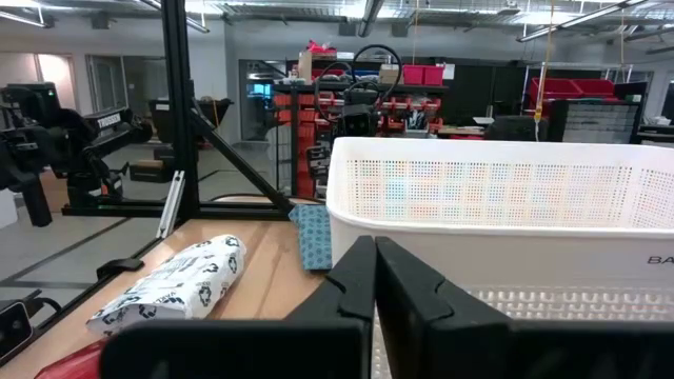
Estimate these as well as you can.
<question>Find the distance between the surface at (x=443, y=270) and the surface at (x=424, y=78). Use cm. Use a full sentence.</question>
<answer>The distance from the surface at (x=443, y=270) to the surface at (x=424, y=78) is 218.7 cm.</answer>
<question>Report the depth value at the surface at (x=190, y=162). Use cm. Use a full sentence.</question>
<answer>The range from the camera to the surface at (x=190, y=162) is 71.9 cm.</answer>
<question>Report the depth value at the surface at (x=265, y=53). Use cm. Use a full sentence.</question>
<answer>The depth of the surface at (x=265, y=53) is 478.2 cm.</answer>
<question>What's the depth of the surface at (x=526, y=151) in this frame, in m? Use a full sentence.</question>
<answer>In this image, the depth of the surface at (x=526, y=151) is roughly 0.381 m.</answer>
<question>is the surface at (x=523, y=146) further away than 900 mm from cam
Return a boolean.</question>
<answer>false</answer>
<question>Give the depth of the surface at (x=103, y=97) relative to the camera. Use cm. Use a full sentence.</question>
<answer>In this image, the depth of the surface at (x=103, y=97) is roughly 479.9 cm.</answer>
